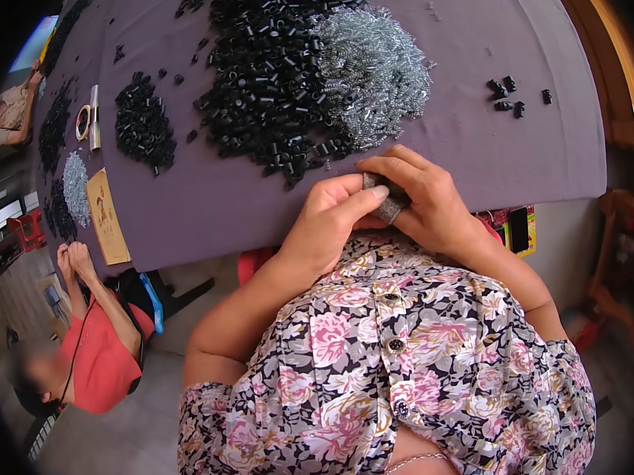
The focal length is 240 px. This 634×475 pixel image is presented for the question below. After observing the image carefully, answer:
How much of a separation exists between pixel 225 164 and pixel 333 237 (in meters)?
0.190

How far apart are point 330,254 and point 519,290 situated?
23.1cm

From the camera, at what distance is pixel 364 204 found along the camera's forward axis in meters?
0.204

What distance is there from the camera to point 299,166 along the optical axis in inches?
10.34

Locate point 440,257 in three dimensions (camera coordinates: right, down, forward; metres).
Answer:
(0.145, 0.022, 0.258)

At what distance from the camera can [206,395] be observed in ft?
0.608

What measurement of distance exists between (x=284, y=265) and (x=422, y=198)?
0.138 meters

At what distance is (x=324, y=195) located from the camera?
221 millimetres

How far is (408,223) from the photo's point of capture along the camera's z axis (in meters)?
0.216

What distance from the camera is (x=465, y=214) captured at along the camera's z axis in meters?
0.203

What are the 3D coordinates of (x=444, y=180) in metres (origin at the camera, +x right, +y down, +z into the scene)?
(0.110, -0.051, 0.188)

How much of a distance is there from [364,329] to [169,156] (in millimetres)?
336

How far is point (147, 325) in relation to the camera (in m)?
0.643

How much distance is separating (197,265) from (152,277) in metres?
0.376

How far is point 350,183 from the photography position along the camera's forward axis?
0.742ft

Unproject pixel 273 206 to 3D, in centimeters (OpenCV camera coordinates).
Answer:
(-5.5, -4.0, 30.2)

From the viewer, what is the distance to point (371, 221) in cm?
27.3
